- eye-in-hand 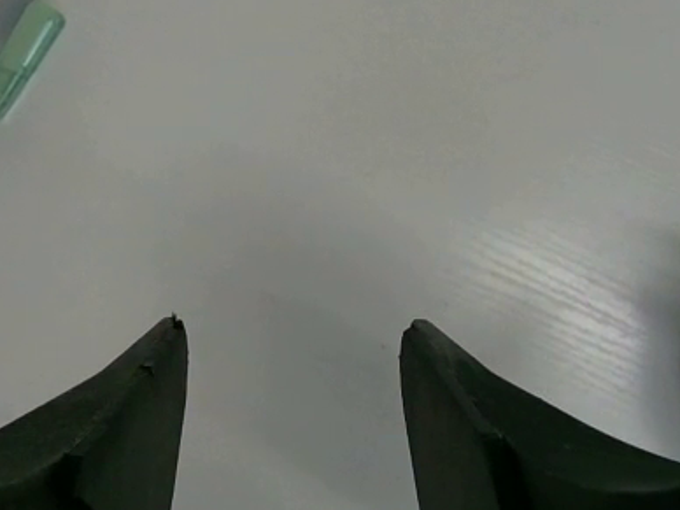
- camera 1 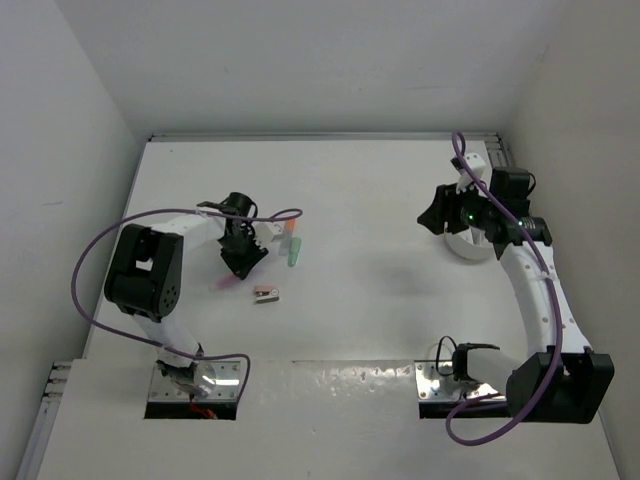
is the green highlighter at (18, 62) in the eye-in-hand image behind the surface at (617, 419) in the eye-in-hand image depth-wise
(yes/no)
yes
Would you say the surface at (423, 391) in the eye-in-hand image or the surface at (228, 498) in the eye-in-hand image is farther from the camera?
I think the surface at (228, 498) in the eye-in-hand image.
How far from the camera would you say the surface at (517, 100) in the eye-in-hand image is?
It's about 0.355 meters away.
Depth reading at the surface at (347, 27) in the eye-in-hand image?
Roughly 0.380 meters from the viewpoint.
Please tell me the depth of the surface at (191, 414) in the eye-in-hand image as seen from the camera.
It's roughly 0.383 meters from the lens.
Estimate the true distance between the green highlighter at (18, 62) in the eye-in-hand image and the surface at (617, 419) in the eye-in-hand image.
Roughly 0.398 meters in a straight line.
